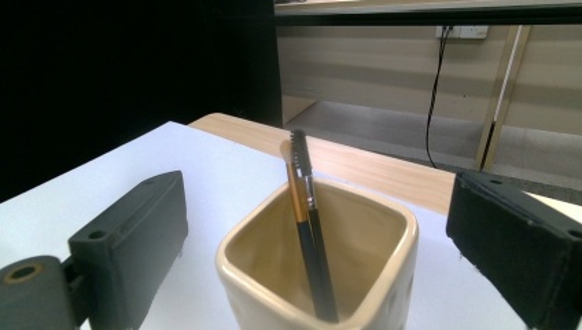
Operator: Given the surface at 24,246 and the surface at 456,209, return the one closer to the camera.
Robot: the surface at 456,209
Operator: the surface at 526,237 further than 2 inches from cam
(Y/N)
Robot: Y
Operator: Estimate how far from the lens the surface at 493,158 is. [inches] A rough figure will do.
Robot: approximately 52 inches
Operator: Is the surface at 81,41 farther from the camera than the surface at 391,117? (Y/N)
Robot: N
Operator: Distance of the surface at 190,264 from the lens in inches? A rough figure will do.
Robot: approximately 11 inches
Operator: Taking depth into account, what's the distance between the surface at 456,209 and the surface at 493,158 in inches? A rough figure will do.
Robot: approximately 60 inches
